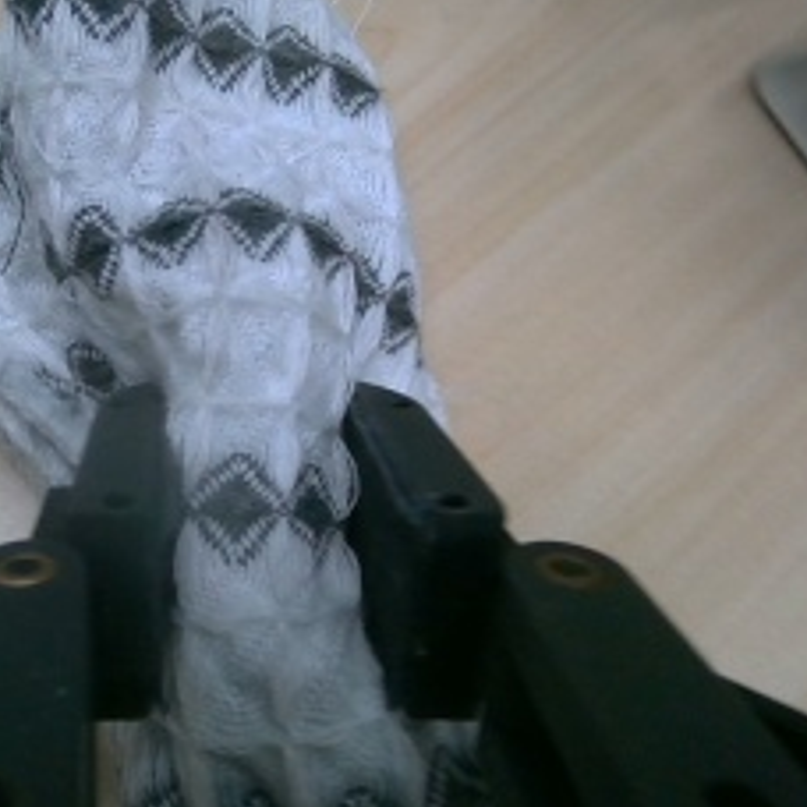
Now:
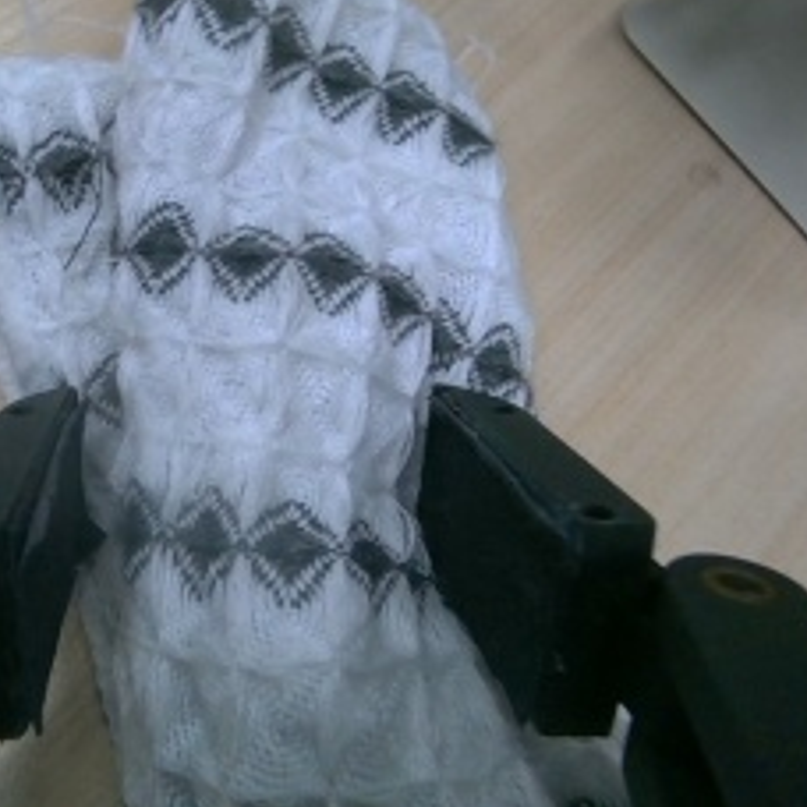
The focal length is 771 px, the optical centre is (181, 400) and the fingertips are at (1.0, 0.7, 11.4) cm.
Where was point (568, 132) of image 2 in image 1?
[700, 182]
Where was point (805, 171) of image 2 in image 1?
out of view
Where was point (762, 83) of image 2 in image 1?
out of view
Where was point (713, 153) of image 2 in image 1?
out of view
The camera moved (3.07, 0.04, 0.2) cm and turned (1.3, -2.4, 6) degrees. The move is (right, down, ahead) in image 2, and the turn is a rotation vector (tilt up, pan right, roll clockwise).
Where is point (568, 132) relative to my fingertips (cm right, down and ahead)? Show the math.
Same point in image 1: (700, 182)
Lens distortion: small
With the camera's turn undone = (700, 182) rotated by (-1.3, 2.4, -6) degrees = (719, 139)
Disparity in x = 719 - 568 = 151 px
Pixels from centre = 719 - 181 = 538 px
Depth = (focal length * move right - pixels from centre * move ahead) / disparity = (771 * 3.07 - 538 * 0.2) / 151 = (2366.97 - 107.6) / 151 = 2259.37 / 151 = 15.0 cm
Right of the camera = (x - centre x) * depth / focal length = (568 - 181) * 15.0 / 771 = 7.5 cm
Down from the camera = (y - centre y) * depth / focal length = (132 - 400) * 15.0 / 771 = -5.2 cm
From the fingertips = (right, down, depth) - fingertips = (7.5, -5.2, 15.0) - (1.0, 0.7, 11.4) = (6.5, -5.9, 3.6) cm
Between the fingers? no
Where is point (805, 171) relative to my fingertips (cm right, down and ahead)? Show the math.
Same point in image 1: out of view, so can't triangulate
Depth by eye ≈ 14.4 cm
Right of the camera = (x - centre x) * depth / focal length = (805 - 181) * 14.4 / 771 = 11.7 cm
Down from the camera = (y - centre y) * depth / focal length = (171 - 400) * 14.4 / 771 = -4.3 cm
From the fingertips = (right, down, depth) - fingertips = (11.7, -4.3, 14.4) - (1.0, 0.7, 11.4) = (10.7, -5.0, 3.0) cm
Between the fingers? no
